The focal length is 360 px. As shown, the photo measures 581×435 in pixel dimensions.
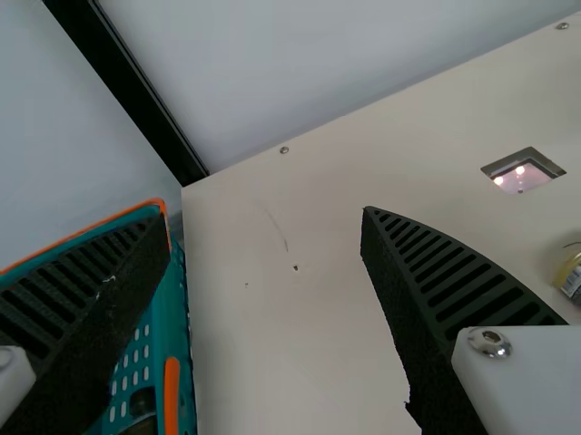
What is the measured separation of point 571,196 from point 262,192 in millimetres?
337

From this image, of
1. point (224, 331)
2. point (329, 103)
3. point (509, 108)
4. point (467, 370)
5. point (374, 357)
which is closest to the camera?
point (467, 370)

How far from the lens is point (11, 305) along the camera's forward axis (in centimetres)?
8.0

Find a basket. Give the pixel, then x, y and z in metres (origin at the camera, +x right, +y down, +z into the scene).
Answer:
[171,317], at (-0.111, 0.098, 0.328)

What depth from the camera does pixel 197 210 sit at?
49.0 cm

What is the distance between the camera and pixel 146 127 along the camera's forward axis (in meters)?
0.464

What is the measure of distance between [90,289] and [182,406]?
24.0 cm

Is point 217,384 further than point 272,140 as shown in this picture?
No

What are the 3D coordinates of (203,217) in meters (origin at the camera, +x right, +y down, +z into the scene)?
(-0.117, 0.007, 0.478)

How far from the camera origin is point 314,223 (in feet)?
1.361

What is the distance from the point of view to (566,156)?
36.9 centimetres

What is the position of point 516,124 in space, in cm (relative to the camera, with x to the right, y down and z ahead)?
(26.8, -10.4, 41.6)

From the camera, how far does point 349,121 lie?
20.12 inches

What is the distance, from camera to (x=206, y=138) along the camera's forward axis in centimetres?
54.1

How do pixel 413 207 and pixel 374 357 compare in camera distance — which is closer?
pixel 374 357

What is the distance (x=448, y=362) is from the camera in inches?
2.78

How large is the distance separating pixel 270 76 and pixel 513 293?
1.579 ft

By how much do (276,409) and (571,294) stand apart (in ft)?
0.859
